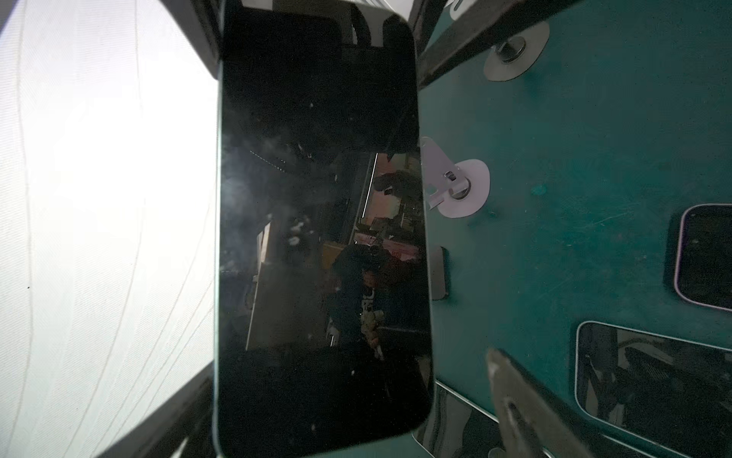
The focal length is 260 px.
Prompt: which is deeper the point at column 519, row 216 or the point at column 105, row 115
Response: The point at column 105, row 115.

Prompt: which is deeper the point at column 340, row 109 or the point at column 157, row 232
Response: The point at column 157, row 232.

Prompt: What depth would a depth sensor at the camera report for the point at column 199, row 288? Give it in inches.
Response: 17.2 inches.

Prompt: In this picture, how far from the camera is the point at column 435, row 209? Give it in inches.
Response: 15.8 inches.

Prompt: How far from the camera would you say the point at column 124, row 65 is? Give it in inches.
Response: 14.5 inches.

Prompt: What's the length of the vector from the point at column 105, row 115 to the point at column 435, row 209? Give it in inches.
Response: 19.3 inches.

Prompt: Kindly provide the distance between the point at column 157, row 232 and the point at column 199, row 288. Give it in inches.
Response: 4.2 inches.

